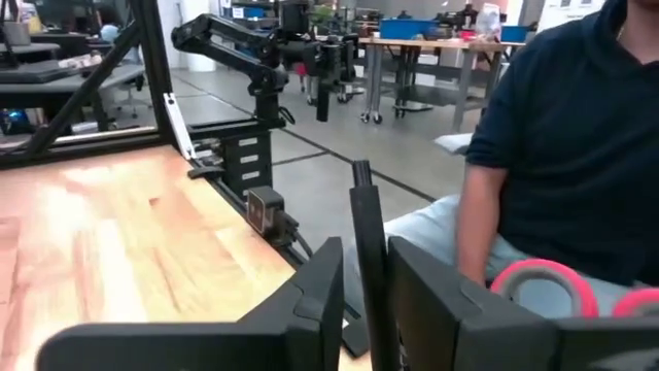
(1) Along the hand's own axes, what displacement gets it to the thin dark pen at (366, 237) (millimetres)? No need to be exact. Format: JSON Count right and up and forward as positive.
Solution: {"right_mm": 1, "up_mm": 4, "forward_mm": -1}
